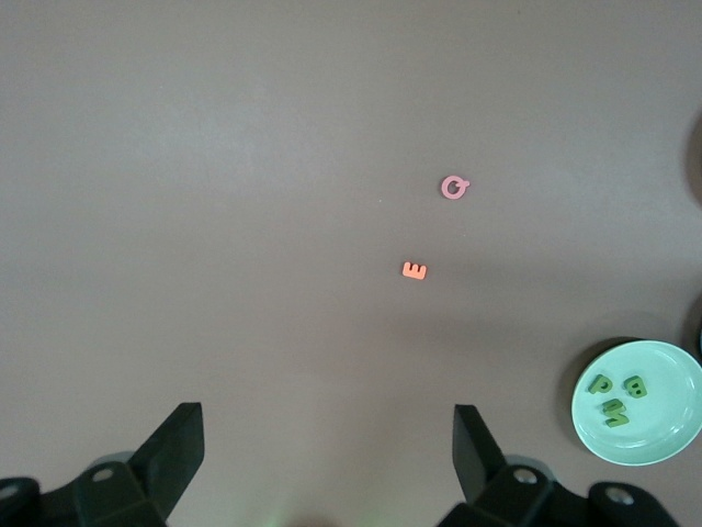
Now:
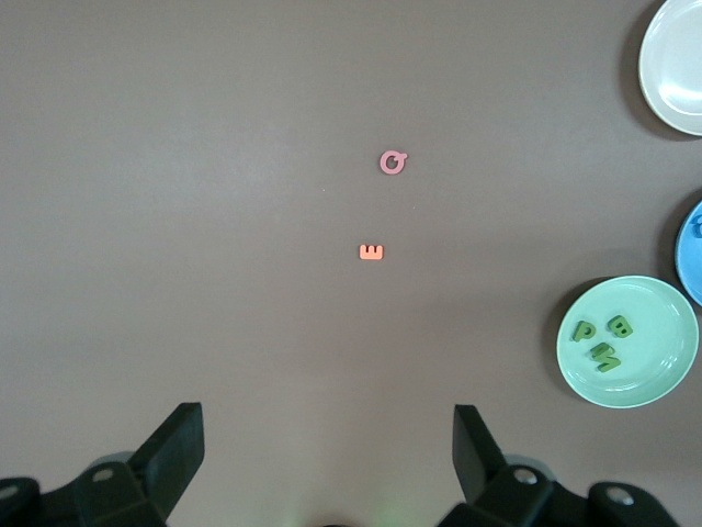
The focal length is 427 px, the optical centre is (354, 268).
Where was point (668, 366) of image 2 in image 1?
[673, 431]
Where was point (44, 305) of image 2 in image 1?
[70, 260]
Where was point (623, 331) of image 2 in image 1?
[638, 391]
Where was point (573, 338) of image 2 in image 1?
[589, 390]
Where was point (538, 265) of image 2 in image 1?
[570, 313]
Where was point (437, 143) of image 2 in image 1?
[500, 177]
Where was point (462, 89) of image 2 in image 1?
[535, 130]
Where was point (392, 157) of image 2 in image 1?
[454, 182]
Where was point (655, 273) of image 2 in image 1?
[679, 343]
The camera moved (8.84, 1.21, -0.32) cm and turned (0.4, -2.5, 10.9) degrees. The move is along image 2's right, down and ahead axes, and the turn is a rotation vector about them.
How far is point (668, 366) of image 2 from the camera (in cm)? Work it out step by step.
Same point in image 1: (673, 431)
Lens distortion: small
With the camera's turn undone = (673, 431) rotated by (-0.4, 2.5, -10.9) degrees = (730, 373)
Parallax in x = 730 - 668 = 62 px
Pixels from centre = 730 - 354 = 376 px
Depth = (focal length × move right - pixels from centre × move ahead) / parallax = (427 × 8.84 - 376 × (-0.32)) / 62 = (3774.68 - (-120.32)) / 62 = 3895 / 62 = 62.8 cm
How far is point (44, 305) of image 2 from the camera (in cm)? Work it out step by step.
Same point in image 1: (70, 260)
Lens distortion: small
With the camera's turn undone = (70, 260) rotated by (-0.4, 2.5, -10.9) degrees = (100, 314)
Parallax in x = 100 - 44 = 56 px
Pixels from centre = 100 - 354 = -254 px
Depth = (focal length × move right - pixels from centre × move ahead) / parallax = (427 × 8.84 - (-254) × (-0.32)) / 56 = (3774.68 - 81.28) / 56 = 3693.4 / 56 = 66.0 cm
